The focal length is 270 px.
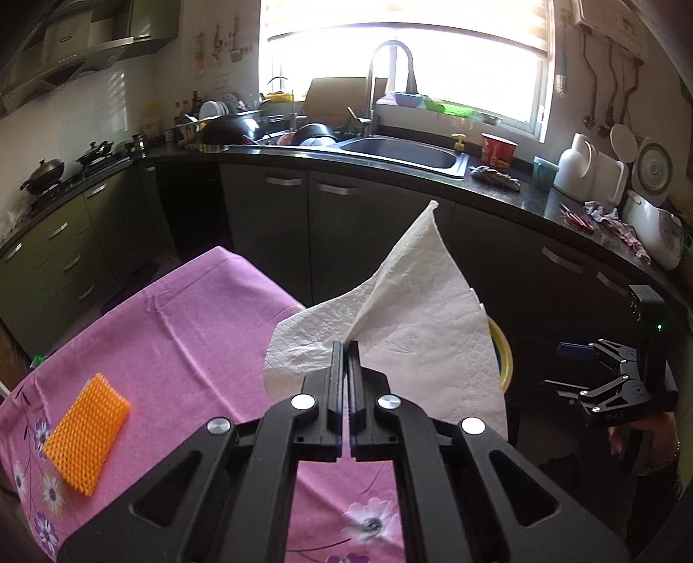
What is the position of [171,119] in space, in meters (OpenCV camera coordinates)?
(-1.253, -1.205, 1.359)

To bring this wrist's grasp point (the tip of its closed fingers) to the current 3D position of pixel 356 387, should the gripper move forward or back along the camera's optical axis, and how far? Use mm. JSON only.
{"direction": "back", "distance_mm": 44}

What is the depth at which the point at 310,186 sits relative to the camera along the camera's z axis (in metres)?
0.71

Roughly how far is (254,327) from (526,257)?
1.963 ft

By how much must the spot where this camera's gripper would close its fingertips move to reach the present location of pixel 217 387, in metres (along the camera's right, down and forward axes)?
(-0.134, 0.074, 0.115)

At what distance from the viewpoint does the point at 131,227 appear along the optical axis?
122.5 cm

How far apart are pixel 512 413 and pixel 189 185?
1657 mm

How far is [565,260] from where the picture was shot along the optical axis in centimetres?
45.9

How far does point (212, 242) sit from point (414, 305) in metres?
1.20

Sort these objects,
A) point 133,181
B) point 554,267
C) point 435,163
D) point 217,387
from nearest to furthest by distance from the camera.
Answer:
point 217,387
point 554,267
point 435,163
point 133,181

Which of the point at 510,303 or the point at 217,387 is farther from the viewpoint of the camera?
the point at 510,303

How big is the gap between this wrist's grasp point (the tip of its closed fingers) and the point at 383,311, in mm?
30

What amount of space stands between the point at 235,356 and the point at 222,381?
0.04 m

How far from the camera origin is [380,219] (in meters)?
0.67

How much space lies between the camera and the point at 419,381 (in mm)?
121

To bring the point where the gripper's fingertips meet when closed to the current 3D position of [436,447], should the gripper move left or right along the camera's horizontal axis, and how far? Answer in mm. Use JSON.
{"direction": "right", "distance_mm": 24}

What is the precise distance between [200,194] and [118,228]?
29.97 inches

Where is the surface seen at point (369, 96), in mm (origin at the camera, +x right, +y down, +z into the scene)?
(98, -722, 831)

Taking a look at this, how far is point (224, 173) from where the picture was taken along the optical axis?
828mm

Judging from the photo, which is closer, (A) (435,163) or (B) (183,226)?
(A) (435,163)

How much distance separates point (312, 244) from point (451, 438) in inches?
31.56

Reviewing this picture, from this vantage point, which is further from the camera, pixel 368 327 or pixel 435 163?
pixel 435 163

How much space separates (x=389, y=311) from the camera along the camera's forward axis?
13.4 centimetres

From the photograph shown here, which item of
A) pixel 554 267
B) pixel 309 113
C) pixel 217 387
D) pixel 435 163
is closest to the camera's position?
pixel 217 387

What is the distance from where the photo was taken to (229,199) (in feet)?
2.94

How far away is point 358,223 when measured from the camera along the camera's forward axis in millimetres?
709

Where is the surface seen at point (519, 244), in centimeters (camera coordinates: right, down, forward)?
(41.1, -9.5, 51.9)
